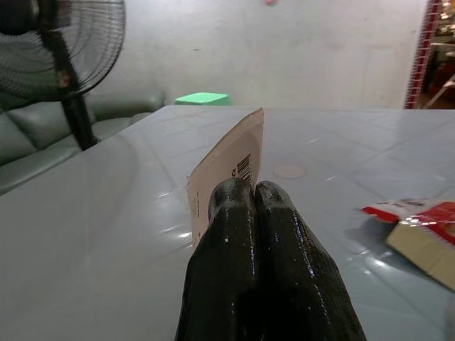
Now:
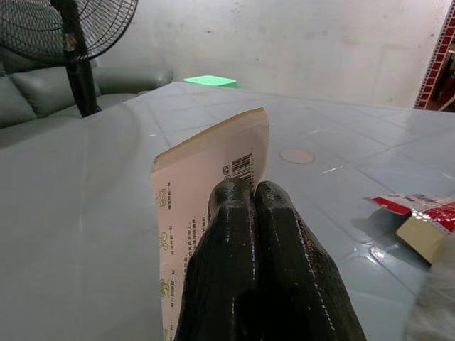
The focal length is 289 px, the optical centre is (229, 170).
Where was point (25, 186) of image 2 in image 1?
[33, 229]
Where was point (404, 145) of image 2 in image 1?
[392, 148]
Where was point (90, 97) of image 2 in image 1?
[86, 129]
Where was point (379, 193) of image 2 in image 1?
[370, 202]
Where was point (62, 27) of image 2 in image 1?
[55, 66]
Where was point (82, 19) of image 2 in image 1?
[73, 56]
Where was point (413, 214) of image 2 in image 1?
[401, 221]
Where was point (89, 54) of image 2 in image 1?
[83, 88]
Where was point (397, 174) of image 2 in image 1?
[386, 179]
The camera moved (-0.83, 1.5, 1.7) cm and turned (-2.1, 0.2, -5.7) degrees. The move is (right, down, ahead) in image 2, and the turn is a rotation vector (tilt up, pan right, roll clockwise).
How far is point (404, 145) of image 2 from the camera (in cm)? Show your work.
Same point in image 1: (392, 148)
Lens distortion: small
With the camera's turn undone = (392, 148) rotated by (2.1, -0.2, 5.7) degrees = (393, 154)
Parallax in x = 393 - 404 = -11 px
Pixels from centre = 393 - 229 = 164 px
Depth = (focal length × move right - pixels from centre × move ahead) / parallax = (289 × (-0.83) - 164 × 1.7) / (-11) = (-239.87 - 278.8) / (-11) = -518.67 / (-11) = 47.2 cm
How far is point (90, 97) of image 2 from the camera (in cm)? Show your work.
Same point in image 1: (86, 129)
Lens distortion: small
With the camera's turn undone = (86, 129) rotated by (2.1, -0.2, 5.7) degrees = (89, 104)
Parallax in y = 104 - 97 = 7 px, too small to triangulate
Depth ≈ 80.8 cm
